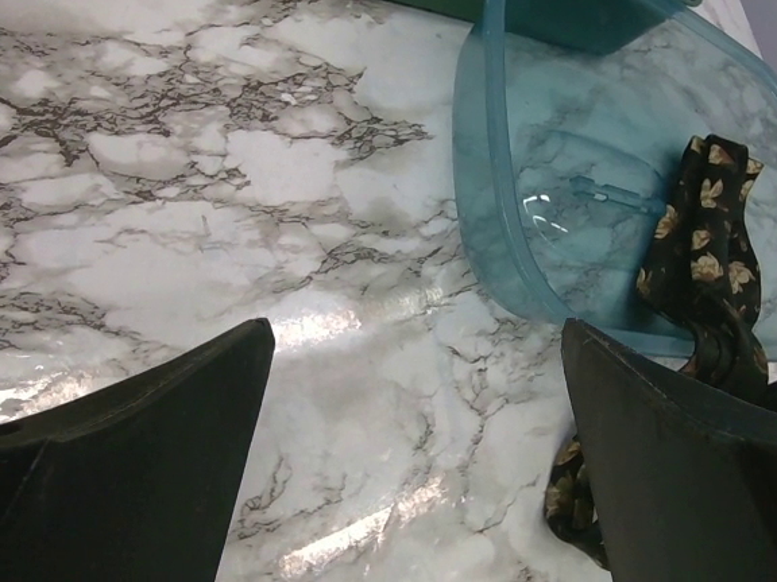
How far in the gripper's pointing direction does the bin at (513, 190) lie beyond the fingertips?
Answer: That'd be 10.3cm.
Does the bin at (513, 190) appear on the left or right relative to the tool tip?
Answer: Right.
